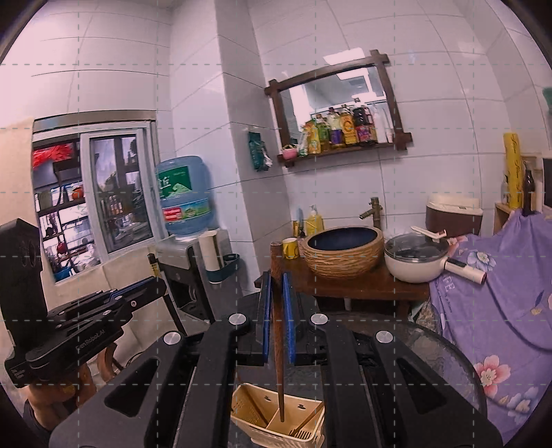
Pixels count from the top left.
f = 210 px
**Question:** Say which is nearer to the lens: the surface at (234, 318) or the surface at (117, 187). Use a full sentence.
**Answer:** Weighing the surface at (234, 318) against the surface at (117, 187) for camera distance, the nearer is the surface at (234, 318).

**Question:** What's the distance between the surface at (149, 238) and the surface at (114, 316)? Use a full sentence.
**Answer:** The distance from the surface at (149, 238) to the surface at (114, 316) is 1.192m.

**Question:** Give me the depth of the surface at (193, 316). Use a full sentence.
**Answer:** The depth of the surface at (193, 316) is 1.030m.

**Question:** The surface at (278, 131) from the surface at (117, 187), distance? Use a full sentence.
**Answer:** The surface at (278, 131) and the surface at (117, 187) are 1.021m apart.

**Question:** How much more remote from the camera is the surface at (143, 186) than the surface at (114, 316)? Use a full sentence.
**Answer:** Depth-wise, the surface at (143, 186) exceeds the surface at (114, 316) by 0.956m.

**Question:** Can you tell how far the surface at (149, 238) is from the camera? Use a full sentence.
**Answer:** Relative to the camera, the surface at (149, 238) sits at a depth of 1.101m.

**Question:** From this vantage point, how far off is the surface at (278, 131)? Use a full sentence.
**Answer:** From where the picture was taken, the surface at (278, 131) is about 1.231m away.

